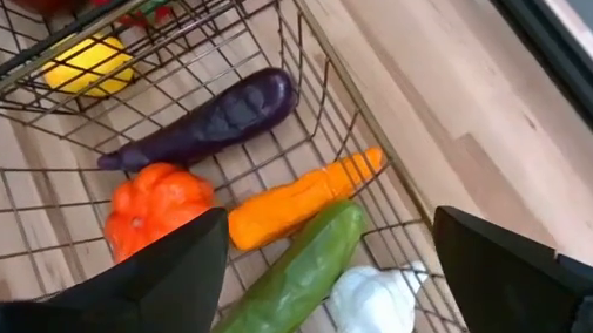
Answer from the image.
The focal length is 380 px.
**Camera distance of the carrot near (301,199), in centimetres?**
26.8

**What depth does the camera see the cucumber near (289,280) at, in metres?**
0.256

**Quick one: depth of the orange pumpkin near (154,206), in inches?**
9.9

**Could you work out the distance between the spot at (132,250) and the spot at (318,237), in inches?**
4.8

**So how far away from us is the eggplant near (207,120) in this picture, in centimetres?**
28.3

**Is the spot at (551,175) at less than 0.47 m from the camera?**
yes

